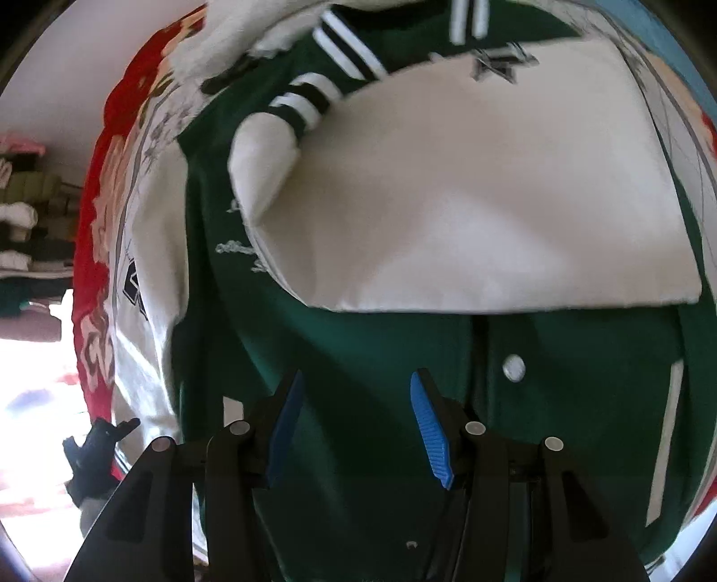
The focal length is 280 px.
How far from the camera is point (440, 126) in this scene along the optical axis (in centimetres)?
15.3

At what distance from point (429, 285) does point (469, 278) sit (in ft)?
0.082

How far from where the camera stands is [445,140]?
15.4 cm

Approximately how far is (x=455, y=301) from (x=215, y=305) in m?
0.184

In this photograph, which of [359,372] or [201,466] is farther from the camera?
[359,372]

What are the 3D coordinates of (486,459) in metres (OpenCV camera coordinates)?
(0.037, 0.043, 0.062)

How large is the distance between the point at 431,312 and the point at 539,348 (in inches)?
3.14

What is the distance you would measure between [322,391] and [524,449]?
14.4cm

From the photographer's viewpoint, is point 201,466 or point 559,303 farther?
point 559,303

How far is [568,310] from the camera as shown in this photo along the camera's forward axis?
0.144 metres

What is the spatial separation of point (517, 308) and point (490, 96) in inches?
6.09

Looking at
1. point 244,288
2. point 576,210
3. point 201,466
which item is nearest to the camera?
point 201,466

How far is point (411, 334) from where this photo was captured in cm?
17.3

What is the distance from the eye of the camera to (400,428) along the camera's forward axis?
174 millimetres

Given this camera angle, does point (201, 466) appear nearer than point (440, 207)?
Yes

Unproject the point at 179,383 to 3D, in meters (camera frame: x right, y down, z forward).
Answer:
(-0.150, 0.069, 0.197)

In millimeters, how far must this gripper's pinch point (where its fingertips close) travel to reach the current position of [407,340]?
57

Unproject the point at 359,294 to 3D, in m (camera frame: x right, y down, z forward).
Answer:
(0.004, -0.006, 0.176)

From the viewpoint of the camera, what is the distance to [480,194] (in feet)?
0.491

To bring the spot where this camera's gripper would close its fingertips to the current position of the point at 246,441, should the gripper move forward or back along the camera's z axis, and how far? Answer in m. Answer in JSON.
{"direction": "back", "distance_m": 0.058}

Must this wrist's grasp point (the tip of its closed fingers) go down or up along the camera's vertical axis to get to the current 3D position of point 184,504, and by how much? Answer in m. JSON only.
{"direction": "down", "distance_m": 0.021}

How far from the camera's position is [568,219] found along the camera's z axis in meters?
0.133

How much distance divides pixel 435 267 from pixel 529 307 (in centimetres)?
6.7

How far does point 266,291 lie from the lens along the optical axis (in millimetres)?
201

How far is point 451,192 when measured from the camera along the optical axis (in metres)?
0.155

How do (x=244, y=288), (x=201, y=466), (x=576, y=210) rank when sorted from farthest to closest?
(x=244, y=288)
(x=576, y=210)
(x=201, y=466)

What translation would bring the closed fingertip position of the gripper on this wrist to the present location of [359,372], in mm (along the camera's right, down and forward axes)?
(4, 10, 53)
